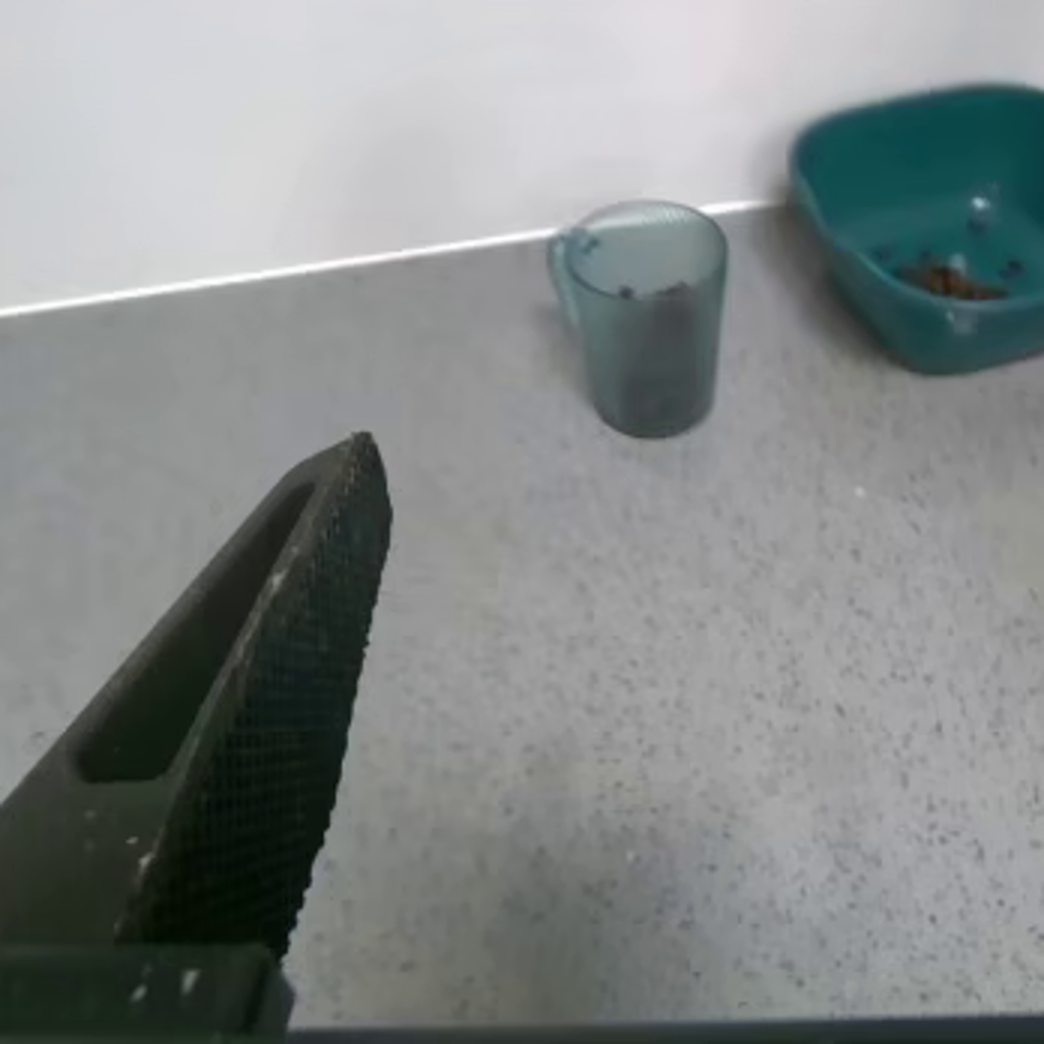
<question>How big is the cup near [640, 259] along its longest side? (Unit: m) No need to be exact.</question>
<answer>0.13 m.</answer>
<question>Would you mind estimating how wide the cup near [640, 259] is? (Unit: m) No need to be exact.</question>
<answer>0.08 m.</answer>
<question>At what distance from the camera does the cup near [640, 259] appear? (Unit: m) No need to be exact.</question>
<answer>0.55 m.</answer>
